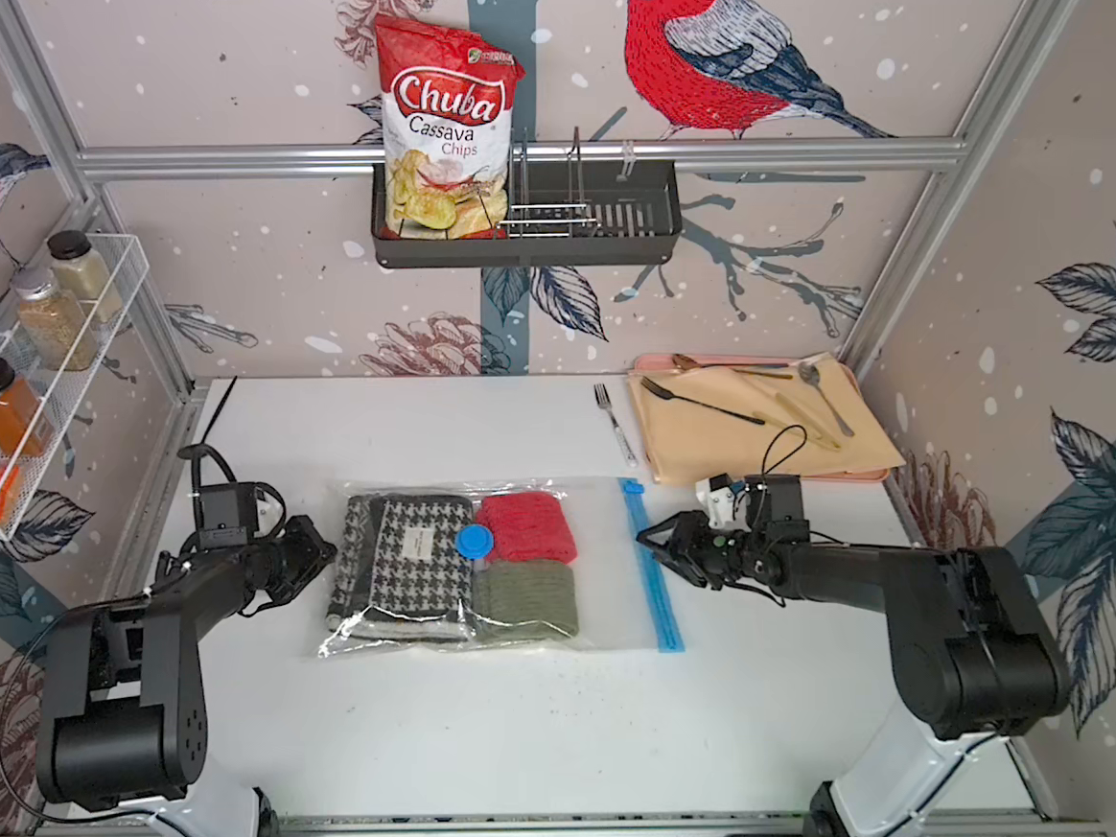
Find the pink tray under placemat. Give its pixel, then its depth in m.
(640, 363), 1.267 m
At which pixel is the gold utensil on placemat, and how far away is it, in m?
(800, 415), 1.178 m
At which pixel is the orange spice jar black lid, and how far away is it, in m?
(5, 407), 0.675 m
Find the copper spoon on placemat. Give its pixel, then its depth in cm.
(682, 362), 124.1 cm
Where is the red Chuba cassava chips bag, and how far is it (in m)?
(446, 92), 0.797 m
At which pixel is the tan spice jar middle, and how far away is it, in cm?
(51, 318), 76.1 cm
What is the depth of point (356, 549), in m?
0.972
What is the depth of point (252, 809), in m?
0.662
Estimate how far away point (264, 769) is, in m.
0.844
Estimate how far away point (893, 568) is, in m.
0.536
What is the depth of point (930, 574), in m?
0.527
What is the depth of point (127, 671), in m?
0.512
